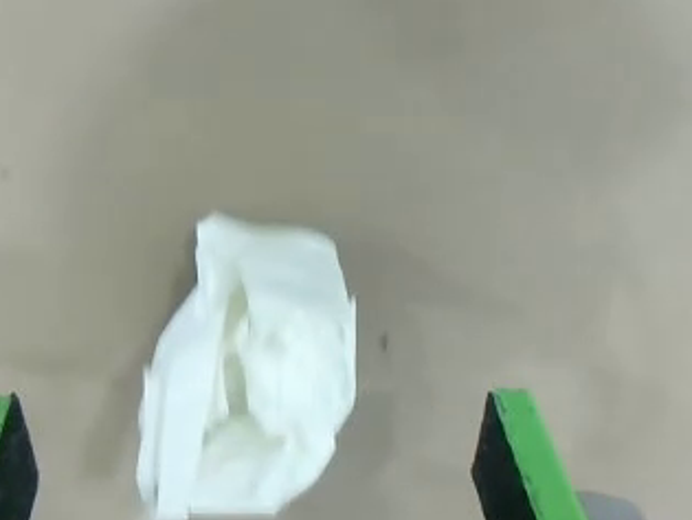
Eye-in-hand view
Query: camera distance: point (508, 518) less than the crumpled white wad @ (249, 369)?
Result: Yes
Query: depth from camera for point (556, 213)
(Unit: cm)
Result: 16.6 cm
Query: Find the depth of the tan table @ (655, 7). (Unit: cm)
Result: 14.8 cm
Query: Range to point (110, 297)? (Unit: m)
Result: 0.167 m
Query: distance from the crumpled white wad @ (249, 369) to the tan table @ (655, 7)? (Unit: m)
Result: 0.109 m
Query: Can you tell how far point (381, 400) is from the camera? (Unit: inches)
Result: 7.2 in
